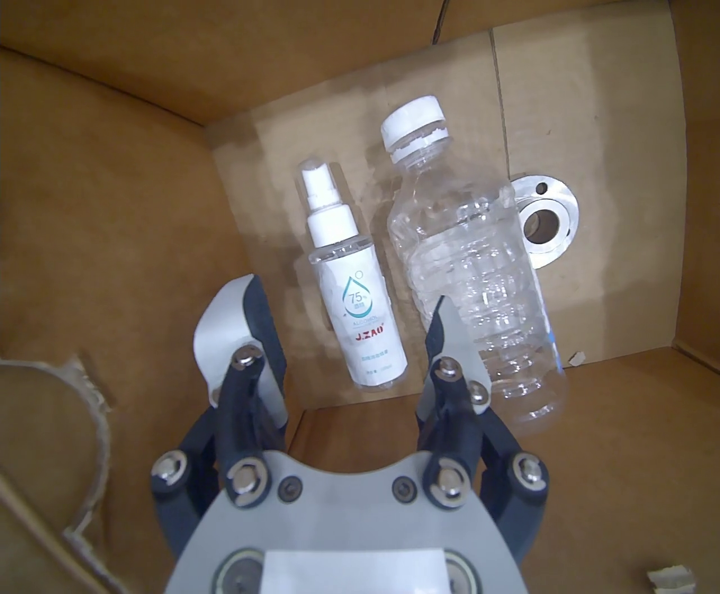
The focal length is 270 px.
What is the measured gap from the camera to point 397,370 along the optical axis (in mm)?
165

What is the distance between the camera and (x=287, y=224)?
17.7 cm

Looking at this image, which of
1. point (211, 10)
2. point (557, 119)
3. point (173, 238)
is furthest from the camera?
point (557, 119)

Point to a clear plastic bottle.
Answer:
[467,253]

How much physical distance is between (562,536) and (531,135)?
20.1 cm

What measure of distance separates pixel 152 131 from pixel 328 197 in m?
0.090

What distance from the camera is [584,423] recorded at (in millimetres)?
145

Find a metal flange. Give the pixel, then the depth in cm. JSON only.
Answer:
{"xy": [548, 222], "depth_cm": 15.7}

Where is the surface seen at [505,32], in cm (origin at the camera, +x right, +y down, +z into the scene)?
(8.4, -14.4, 13.2)

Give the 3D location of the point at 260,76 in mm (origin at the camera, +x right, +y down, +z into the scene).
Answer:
(-43, -107, 124)

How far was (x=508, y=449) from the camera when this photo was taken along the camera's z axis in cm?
7.4

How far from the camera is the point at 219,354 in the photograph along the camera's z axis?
86mm

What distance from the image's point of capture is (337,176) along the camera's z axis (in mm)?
166

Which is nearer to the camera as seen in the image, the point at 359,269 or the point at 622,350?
the point at 359,269

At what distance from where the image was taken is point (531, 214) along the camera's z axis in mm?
157

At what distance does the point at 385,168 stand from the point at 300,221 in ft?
0.205

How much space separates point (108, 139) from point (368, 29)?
4.68 inches

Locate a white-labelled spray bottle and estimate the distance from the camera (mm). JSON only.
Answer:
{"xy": [360, 337], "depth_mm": 156}

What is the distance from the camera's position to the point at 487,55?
0.137m

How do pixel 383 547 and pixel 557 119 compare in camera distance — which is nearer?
pixel 383 547
